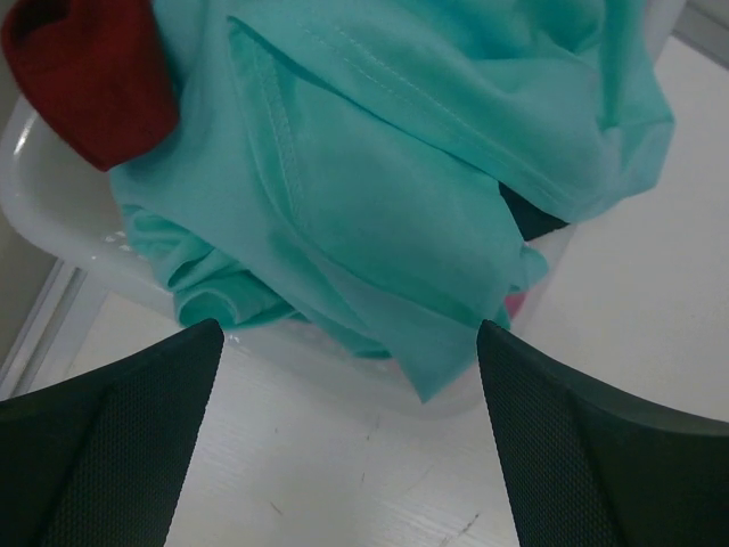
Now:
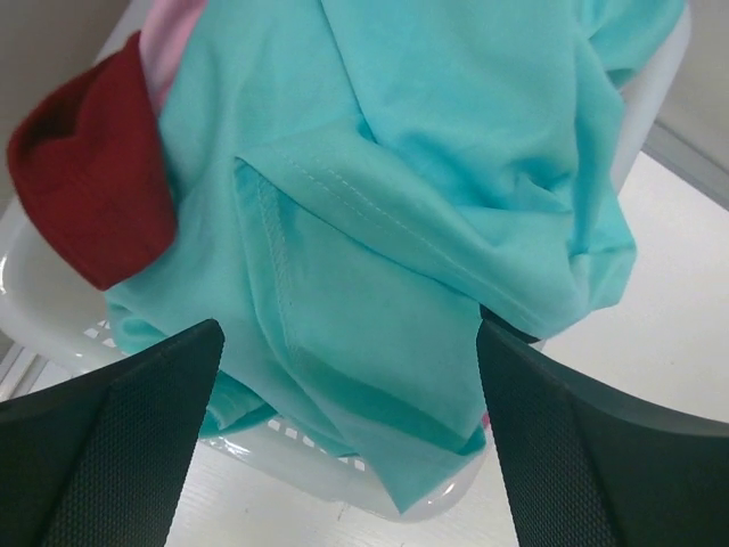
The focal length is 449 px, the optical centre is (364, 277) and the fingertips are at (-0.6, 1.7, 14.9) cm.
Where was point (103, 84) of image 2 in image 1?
out of view
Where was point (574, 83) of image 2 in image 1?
out of view
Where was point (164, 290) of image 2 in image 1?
[170, 174]
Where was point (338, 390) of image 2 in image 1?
[353, 260]
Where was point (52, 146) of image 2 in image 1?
[46, 30]
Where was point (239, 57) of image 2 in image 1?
out of view
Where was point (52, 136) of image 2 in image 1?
[46, 20]
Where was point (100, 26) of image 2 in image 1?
out of view
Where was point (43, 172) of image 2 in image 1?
[39, 54]
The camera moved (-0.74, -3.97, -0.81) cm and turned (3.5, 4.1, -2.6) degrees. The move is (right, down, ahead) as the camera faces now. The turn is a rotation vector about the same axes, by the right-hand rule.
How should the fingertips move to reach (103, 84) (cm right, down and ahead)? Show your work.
In image 1: out of view, so can't triangulate
Depth ~ 19.0 cm
Right of the camera ~ -11.2 cm
Down from the camera ~ -8.3 cm
From the fingertips = (right, down, depth) - fingertips = (-11.2, -8.3, 19.0) - (-0.6, 1.7, 14.9) = (-10.6, -10.0, 4.1) cm
Would the fingertips close on that exact spot? no
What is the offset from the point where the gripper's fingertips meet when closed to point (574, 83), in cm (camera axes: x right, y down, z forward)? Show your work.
In image 1: out of view, so can't triangulate
Depth ~ 16.0 cm
Right of the camera = (x - centre x) * depth / focal length = (574 - 364) * 16.0 / 449 = 7.5 cm
Down from the camera = (y - centre y) * depth / focal length = (83 - 277) * 16.0 / 449 = -6.9 cm
From the fingertips = (right, down, depth) - fingertips = (7.5, -6.9, 16.0) - (-0.6, 1.7, 14.9) = (8.1, -8.6, 1.1) cm
Would the fingertips close on that exact spot? no
